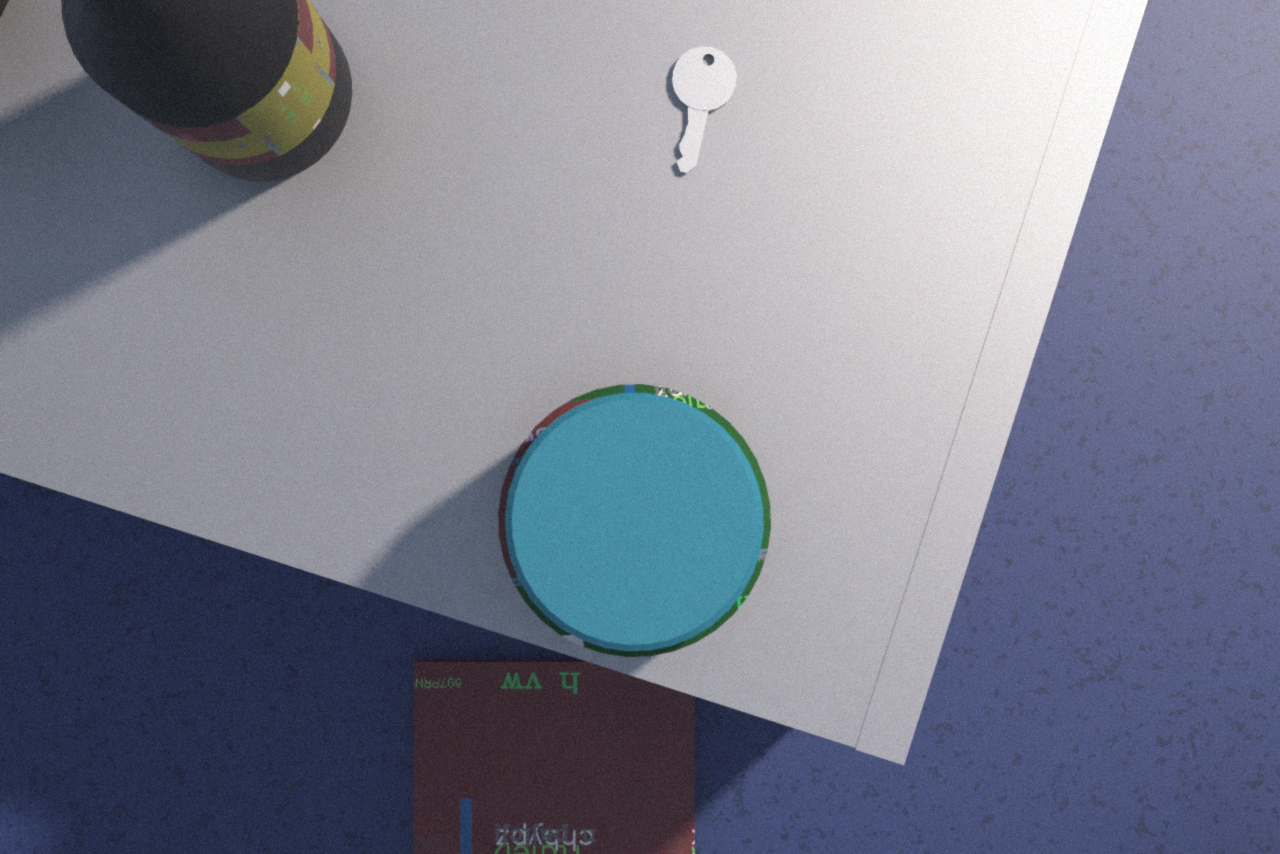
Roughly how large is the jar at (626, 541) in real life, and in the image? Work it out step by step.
Physical size ≈ 7.8 cm
Opposite edges: (591, 649), (677, 391)
Size in pixels = √((677 − 591)² + (649 − 391)²) = 272 px
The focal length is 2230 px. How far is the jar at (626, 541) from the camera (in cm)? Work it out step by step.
Distance = focal length × physical size ÷ size in pixels = 2230 × 7.8 ÷ 272 = 63.9 cm
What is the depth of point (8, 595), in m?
0.98
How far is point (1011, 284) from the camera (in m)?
0.73
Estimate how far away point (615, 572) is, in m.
0.64
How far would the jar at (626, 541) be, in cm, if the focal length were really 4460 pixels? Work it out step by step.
Distance = focal length × physical size ÷ size in pixels = 4460 × 7.8 ÷ 272 = 127.9 cm
